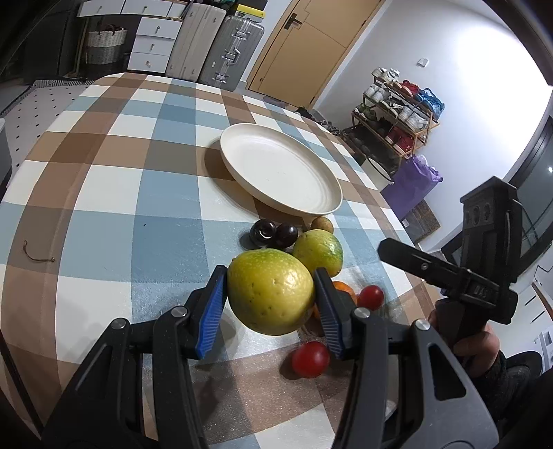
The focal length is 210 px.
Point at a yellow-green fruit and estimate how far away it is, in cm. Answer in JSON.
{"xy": [269, 287], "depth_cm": 9.5}
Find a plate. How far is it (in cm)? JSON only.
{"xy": [273, 165], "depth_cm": 31.7}
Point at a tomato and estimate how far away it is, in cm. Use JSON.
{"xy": [311, 357], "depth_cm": 12.9}
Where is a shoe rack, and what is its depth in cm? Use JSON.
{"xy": [421, 136], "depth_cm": 124.3}
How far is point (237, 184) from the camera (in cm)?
25.6
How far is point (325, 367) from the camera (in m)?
0.128
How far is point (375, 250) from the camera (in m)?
0.310
